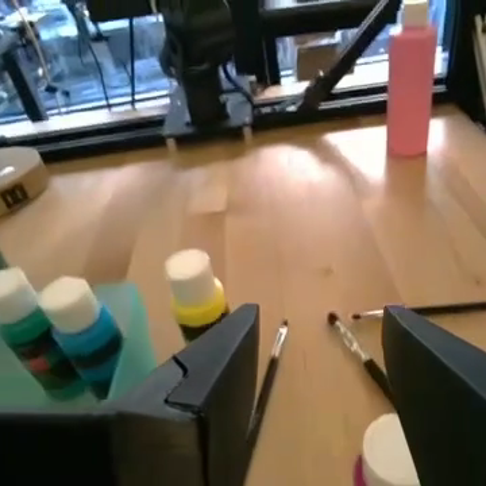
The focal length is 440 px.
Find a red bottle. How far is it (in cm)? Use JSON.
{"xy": [412, 42], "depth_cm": 43.9}
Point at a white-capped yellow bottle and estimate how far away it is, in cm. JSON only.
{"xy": [199, 303], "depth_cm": 25.8}
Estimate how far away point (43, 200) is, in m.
0.539
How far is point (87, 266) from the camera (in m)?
0.424
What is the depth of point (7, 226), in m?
0.500
